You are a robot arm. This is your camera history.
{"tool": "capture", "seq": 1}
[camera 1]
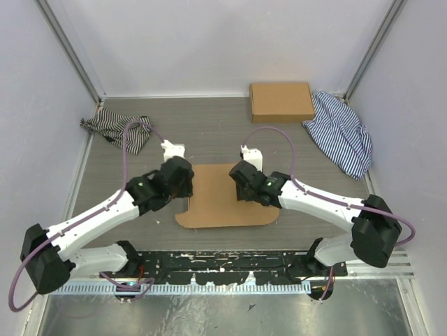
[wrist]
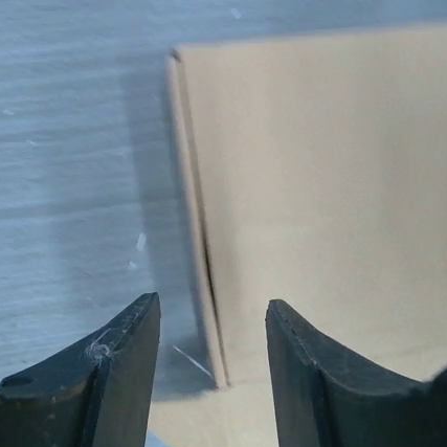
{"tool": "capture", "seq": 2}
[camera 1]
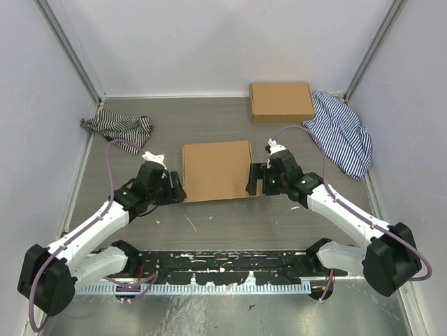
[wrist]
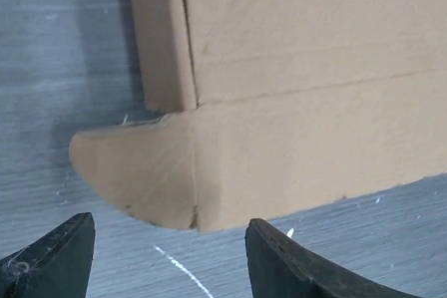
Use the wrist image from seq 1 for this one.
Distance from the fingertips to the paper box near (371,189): 126 millimeters.
